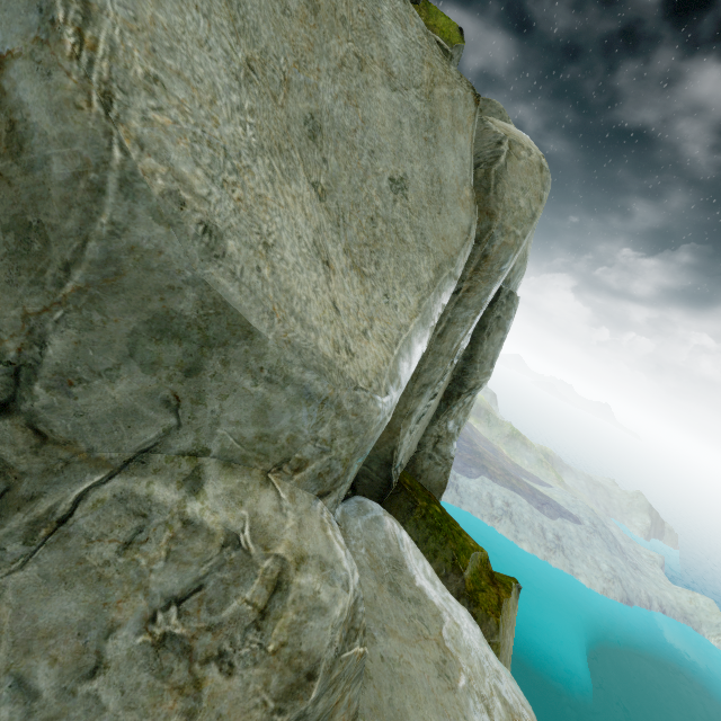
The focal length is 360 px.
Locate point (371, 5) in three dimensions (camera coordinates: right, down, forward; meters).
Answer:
(0.07, -2.40, 2.43)

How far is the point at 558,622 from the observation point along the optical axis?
3675 cm

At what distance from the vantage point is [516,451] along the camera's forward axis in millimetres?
72750

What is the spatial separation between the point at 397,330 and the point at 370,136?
54.9 inches

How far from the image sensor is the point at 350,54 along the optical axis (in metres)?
2.32

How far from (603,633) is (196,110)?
59.7 m

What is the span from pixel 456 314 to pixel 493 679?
4246 mm

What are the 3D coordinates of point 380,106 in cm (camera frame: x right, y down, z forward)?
(14, -184, 262)

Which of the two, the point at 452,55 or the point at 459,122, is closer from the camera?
the point at 459,122

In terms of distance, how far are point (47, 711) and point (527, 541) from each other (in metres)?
54.0

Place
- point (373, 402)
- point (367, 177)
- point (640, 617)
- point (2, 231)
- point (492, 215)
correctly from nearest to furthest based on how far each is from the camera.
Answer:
1. point (2, 231)
2. point (373, 402)
3. point (367, 177)
4. point (492, 215)
5. point (640, 617)

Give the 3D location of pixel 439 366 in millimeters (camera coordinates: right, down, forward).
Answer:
(1300, 101, 5902)

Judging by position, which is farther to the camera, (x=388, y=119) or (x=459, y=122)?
(x=459, y=122)

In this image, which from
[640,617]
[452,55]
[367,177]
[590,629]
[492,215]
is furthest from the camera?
[640,617]

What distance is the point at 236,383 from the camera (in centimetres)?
138

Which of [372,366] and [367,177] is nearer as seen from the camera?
[372,366]

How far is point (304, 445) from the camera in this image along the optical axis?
64.0 inches

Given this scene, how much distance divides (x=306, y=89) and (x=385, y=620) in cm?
356

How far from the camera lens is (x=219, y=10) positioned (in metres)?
1.42

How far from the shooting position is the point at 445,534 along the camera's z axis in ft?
21.2

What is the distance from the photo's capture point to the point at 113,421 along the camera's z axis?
4.11 feet

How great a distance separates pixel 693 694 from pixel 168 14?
2844 inches

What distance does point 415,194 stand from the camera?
2967 mm
